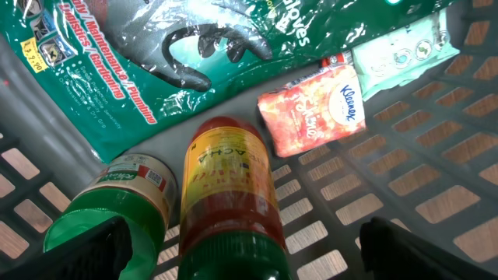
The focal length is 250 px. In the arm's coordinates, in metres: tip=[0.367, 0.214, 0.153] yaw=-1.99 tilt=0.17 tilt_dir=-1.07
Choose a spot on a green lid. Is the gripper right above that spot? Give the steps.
Green lid: pixel (215, 260)
Going straight down, the gripper lands at: (233, 134)
Gap right in the picture ≈ -0.012 m
Gap up in the picture ≈ -0.007 m
Picture right, in the arm's axes = (cos(yaw), sin(yaw)) = (cos(-1.99), sin(-1.99)) = (-0.407, -0.913)
Picture up, in the arm's axes = (-sin(yaw), cos(yaw)) = (0.913, -0.407)
Move = gap right * picture right + gap up * picture up = -0.012 * (-0.407, -0.913) + (-0.007) * (0.913, -0.407) = (-0.002, 0.014) m
Target = tip + move = (0.367, 0.214) + (-0.002, 0.014) = (0.365, 0.228) m
Length of the move = sqrt((-0.002)^2 + 0.014^2) = 0.014 m
Lined up (within 0.02 m)? 0.014 < 0.02, so yes
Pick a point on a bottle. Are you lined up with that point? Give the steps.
Bottle: pixel (232, 240)
Going straight down, the gripper lands at: (233, 134)
Gap right in the picture ≈ -0.005 m
Gap up in the picture ≈ -0.002 m
Picture right, in the arm's axes = (cos(yaw), sin(yaw)) = (cos(-1.99), sin(-1.99)) = (-0.407, -0.913)
Picture up, in the arm's axes = (-sin(yaw), cos(yaw)) = (0.913, -0.407)
Move = gap right * picture right + gap up * picture up = -0.005 * (-0.407, -0.913) + (-0.002) * (0.913, -0.407) = (0.000, 0.005) m
Target = tip + move = (0.367, 0.214) + (0.000, 0.005) = (0.367, 0.219) m
Length of the move = sqrt(0.000^2 + 0.005^2) = 0.005 m
Lined up (within 0.02 m)? 0.005 < 0.02, so yes
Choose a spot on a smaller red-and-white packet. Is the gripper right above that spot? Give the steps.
Smaller red-and-white packet: pixel (313, 113)
Going straight down, the gripper lands at: (233, 134)
Gap right in the picture ≈ 0.064 m
Gap up in the picture ≈ 0.020 m
Picture right, in the arm's axes = (cos(yaw), sin(yaw)) = (cos(-1.99), sin(-1.99)) = (-0.407, -0.913)
Picture up, in the arm's axes = (-sin(yaw), cos(yaw)) = (0.913, -0.407)
Move = gap right * picture right + gap up * picture up = 0.064 * (-0.407, -0.913) + 0.020 * (0.913, -0.407) = (-0.008, -0.067) m
Target = tip + move = (0.367, 0.214) + (-0.008, -0.067) = (0.359, 0.147) m
Length of the move = sqrt((-0.008)^2 + (-0.067)^2) = 0.067 m
Lined up (within 0.02 m)? 0.067 >= 0.02, so no
